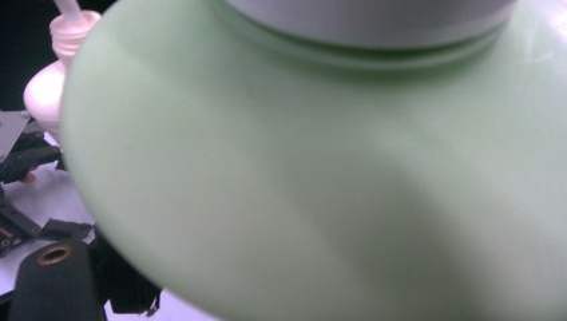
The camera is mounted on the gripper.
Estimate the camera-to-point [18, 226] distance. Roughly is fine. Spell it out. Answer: twenty-eight centimetres
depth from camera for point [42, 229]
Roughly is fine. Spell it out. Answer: thirty centimetres
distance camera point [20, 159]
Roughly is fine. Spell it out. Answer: thirty-one centimetres
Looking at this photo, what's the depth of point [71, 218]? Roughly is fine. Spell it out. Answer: thirty-two centimetres
